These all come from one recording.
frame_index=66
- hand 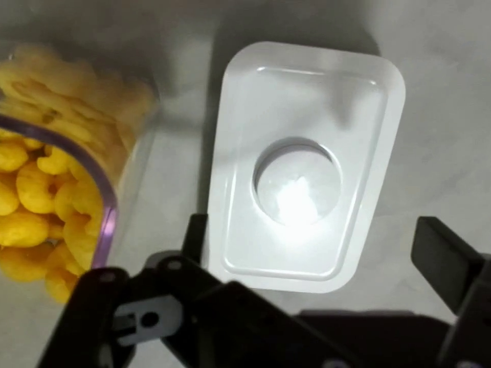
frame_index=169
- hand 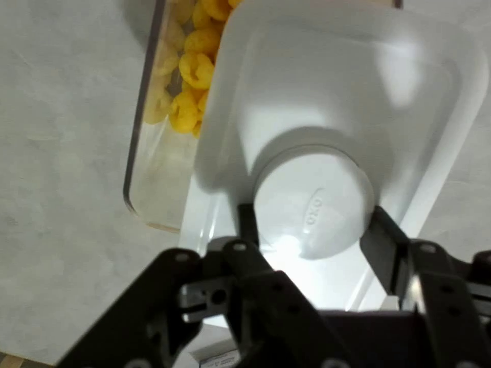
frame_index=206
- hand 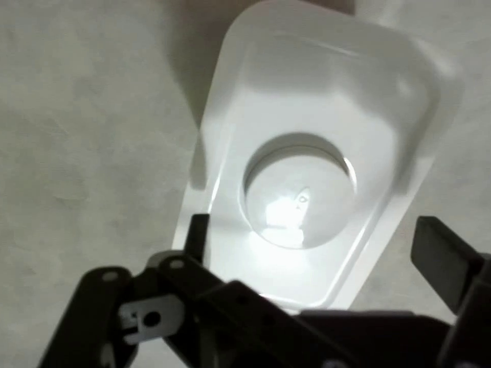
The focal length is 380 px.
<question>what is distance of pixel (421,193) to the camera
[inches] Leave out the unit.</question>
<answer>14.4</answer>
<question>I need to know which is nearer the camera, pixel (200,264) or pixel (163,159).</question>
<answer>pixel (200,264)</answer>
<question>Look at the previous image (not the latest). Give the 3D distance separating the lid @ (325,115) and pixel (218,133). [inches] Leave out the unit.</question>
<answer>1.8</answer>
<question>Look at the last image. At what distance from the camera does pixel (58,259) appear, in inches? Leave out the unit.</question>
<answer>16.4</answer>
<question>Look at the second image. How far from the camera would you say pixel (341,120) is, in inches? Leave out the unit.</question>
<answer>6.1</answer>
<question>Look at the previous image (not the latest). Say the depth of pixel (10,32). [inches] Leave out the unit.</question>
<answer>12.2</answer>
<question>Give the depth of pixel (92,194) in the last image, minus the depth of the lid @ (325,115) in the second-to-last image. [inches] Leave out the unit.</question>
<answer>8.8</answer>
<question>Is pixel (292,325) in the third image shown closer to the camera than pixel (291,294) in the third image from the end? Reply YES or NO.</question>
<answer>YES.</answer>
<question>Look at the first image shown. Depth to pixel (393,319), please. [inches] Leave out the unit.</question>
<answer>3.7</answer>
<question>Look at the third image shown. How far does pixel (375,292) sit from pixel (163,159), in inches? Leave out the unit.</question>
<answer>11.0</answer>
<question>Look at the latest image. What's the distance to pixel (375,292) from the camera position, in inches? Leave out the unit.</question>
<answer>16.8</answer>
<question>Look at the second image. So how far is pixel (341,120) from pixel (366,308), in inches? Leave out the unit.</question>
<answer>4.1</answer>
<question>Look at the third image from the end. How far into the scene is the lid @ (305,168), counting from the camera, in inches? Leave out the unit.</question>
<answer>9.9</answer>
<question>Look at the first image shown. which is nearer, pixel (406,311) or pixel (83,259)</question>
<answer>pixel (83,259)</answer>
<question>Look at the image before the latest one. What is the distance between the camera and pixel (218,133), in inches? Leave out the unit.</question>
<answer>6.2</answer>
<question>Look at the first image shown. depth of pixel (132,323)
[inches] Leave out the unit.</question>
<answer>4.4</answer>
